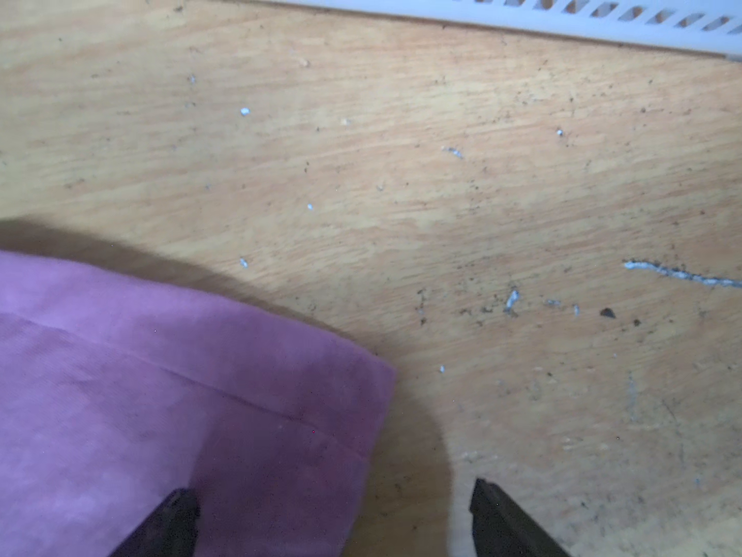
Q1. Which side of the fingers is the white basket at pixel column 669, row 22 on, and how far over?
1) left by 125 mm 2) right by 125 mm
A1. 2

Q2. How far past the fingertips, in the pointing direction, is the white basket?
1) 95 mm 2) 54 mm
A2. 1

